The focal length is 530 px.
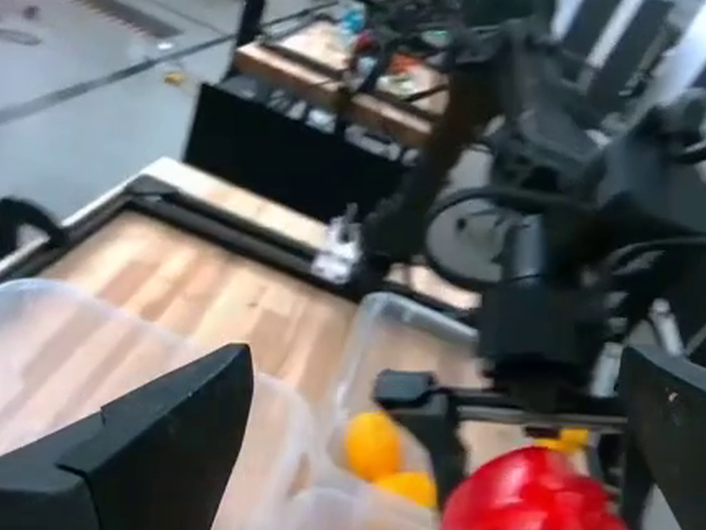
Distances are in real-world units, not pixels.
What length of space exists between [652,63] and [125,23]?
177.17 inches

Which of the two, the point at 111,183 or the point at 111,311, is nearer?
the point at 111,311

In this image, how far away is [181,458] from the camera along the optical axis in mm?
79

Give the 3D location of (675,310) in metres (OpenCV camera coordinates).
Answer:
(2.049, 0.286, 3.215)

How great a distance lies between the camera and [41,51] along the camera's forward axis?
324.4 cm

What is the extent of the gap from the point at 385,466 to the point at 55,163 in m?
2.394

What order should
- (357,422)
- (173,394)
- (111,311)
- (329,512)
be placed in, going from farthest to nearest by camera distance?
(357,422), (111,311), (329,512), (173,394)

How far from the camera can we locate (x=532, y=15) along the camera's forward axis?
19.53 inches

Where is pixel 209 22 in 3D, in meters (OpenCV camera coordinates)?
(-1.255, -2.147, 4.858)

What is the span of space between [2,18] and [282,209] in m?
3.414

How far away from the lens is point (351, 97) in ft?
5.676

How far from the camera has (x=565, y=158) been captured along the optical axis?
34.1 cm

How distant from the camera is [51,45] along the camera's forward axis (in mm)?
3348

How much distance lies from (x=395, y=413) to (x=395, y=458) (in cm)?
26.4

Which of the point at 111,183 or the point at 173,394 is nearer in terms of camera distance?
the point at 173,394

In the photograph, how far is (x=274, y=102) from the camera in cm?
181.0

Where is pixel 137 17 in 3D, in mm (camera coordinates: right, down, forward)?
(-1653, -1910, 4271)

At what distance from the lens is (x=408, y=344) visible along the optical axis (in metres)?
0.631

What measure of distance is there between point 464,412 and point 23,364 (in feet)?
1.496

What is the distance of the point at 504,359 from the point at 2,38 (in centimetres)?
381.9

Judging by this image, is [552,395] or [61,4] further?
[61,4]

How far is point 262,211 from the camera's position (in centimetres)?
92.5

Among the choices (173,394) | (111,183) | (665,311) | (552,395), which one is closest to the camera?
(173,394)
